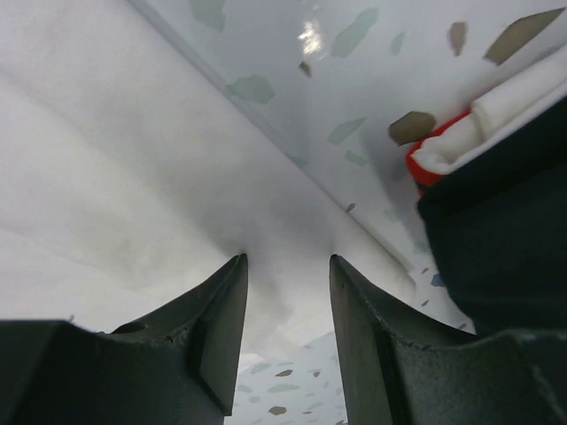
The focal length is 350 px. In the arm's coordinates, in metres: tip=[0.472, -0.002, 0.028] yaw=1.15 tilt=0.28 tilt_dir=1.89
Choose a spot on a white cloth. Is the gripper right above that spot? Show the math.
White cloth: at (508, 99)
Going straight down, the gripper lands at: (281, 238)
Gap right in the image ~ 0.075 m
Gap up in the image ~ 0.067 m
Image right, in the arm's axes = (cos(yaw), sin(yaw)) = (cos(1.15), sin(1.15)) = (0.408, 0.913)
Image up, in the arm's axes = (-sin(yaw), cos(yaw)) = (-0.913, 0.408)
Move = gap right * image right + gap up * image up = 0.075 * (0.408, 0.913) + 0.067 * (-0.913, 0.408) = (-0.031, 0.096) m
Goal = tip + move = (0.472, -0.002) + (-0.031, 0.096) = (0.441, 0.094) m
Length of the move = sqrt((-0.031)**2 + 0.096**2) = 0.101 m
Lined up (within 0.02 m)? 0.101 >= 0.02, so no
